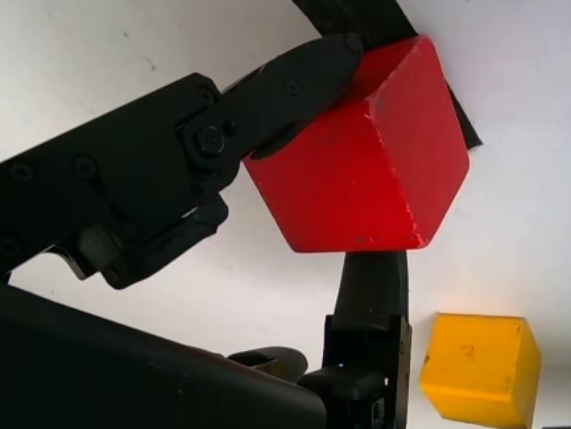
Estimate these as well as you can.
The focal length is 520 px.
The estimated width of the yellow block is 6.3 cm.
